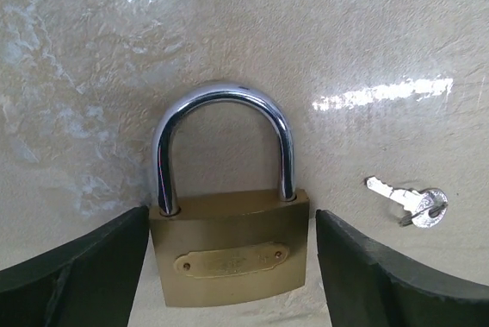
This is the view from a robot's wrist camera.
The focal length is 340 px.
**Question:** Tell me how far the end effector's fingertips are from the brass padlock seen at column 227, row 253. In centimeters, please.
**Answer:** 1.7 centimeters

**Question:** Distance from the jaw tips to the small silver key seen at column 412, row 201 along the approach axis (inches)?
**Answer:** 0.3 inches

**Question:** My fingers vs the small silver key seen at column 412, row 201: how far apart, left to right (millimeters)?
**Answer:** Right 84 millimeters

